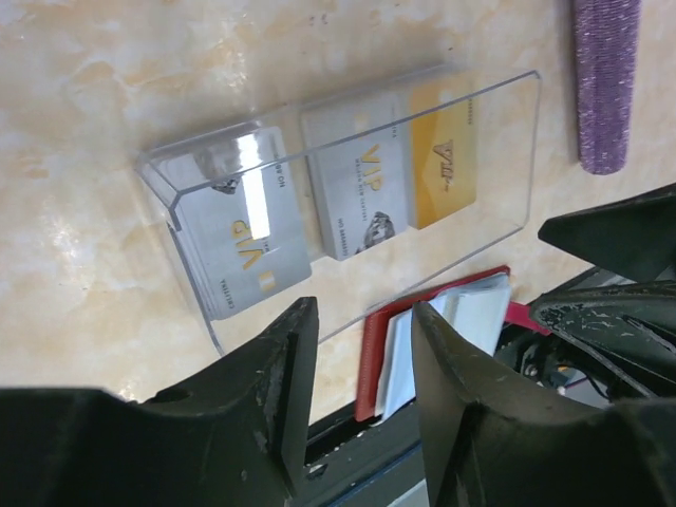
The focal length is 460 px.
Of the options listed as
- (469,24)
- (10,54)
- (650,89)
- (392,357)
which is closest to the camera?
(10,54)

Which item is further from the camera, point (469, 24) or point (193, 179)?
point (469, 24)

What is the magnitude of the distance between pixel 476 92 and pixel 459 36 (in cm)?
4.0

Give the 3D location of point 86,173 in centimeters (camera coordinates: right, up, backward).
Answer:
(-10.3, 3.3, -19.2)

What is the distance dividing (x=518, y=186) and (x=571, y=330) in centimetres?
21.1

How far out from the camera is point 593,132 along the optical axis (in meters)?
0.364

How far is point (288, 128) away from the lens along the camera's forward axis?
231 millimetres

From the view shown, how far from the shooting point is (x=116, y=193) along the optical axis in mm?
202

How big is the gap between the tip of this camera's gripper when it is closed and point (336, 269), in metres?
0.141

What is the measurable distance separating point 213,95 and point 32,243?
9.8 cm

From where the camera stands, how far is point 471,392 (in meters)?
0.074

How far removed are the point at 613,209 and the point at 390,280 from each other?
0.153 meters

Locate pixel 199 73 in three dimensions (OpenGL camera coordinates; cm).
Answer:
(-6.0, 7.8, -20.1)

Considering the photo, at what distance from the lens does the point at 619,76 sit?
0.328m

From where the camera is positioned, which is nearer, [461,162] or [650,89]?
[461,162]

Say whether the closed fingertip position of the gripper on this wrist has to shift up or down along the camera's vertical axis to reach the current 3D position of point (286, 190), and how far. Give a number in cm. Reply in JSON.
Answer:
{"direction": "up", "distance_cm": 5.0}

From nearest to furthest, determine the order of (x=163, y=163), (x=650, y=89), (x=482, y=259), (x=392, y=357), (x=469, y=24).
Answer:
(x=163, y=163) → (x=469, y=24) → (x=392, y=357) → (x=482, y=259) → (x=650, y=89)

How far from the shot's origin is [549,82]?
33.7 cm

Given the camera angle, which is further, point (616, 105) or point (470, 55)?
point (616, 105)

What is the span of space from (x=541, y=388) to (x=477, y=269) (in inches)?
12.25

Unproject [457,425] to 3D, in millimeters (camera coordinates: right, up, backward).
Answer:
(19, -28, -72)

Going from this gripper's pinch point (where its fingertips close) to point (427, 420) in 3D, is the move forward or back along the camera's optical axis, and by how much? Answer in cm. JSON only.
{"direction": "back", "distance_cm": 4.4}

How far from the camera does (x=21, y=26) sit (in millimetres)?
164

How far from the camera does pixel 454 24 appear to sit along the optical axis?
26.7cm

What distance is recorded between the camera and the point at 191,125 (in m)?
0.208

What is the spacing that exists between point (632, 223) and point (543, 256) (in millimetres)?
236

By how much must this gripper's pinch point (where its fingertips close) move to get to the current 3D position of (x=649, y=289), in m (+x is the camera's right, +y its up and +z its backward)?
(0.106, 0.006, -0.011)
